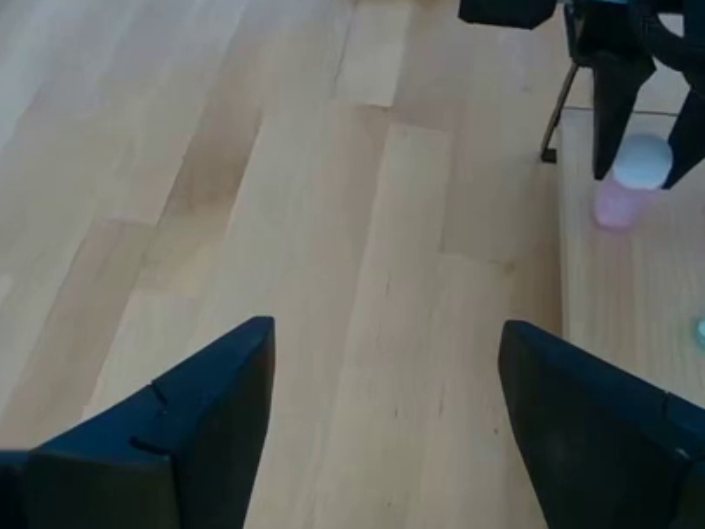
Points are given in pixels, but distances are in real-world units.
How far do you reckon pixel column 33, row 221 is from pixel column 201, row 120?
138 mm.
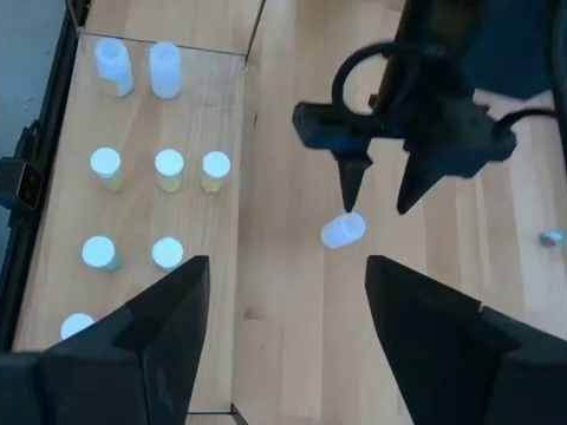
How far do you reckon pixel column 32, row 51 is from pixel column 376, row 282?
1634 mm.
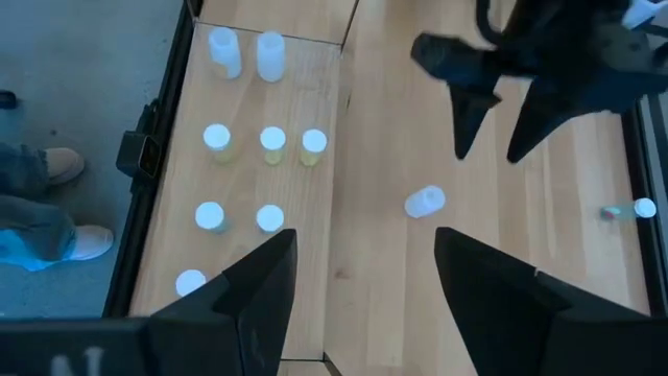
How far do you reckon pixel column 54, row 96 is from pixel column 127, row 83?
262 mm.
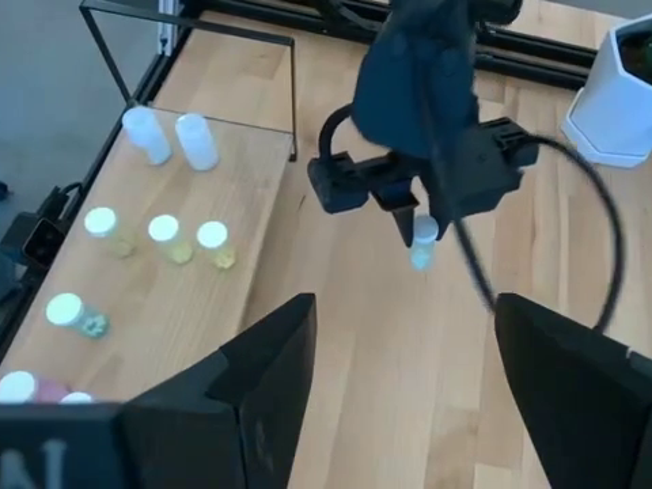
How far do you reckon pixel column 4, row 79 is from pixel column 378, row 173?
1997 mm.
